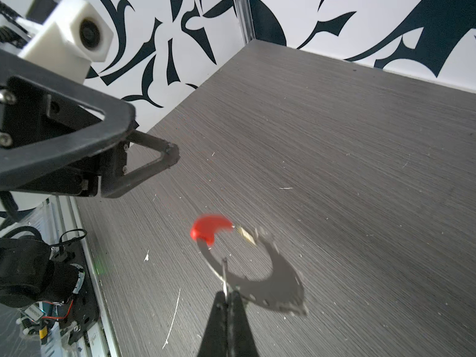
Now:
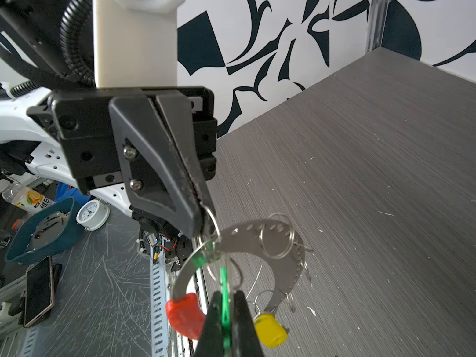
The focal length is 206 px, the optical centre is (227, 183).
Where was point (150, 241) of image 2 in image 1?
[32, 316]
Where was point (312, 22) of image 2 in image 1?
[184, 20]
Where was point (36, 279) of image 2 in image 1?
out of view
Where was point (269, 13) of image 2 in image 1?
[132, 12]
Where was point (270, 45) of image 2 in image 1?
[145, 48]
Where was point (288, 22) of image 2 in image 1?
[158, 22]
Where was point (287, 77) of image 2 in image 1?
[177, 79]
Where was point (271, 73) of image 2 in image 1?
[158, 77]
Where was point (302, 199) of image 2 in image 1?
[211, 199]
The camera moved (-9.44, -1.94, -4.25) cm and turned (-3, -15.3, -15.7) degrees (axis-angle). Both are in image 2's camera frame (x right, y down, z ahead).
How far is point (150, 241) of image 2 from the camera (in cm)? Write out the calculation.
Same point in image 1: (32, 316)
Lens distortion: small, but non-square pixels can throw off triangulation
Depth ~ 48.7 cm
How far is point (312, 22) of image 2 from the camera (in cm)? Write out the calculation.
Same point in image 1: (184, 20)
Lens distortion: small, but non-square pixels can throw off triangulation
Depth ~ 59.9 cm
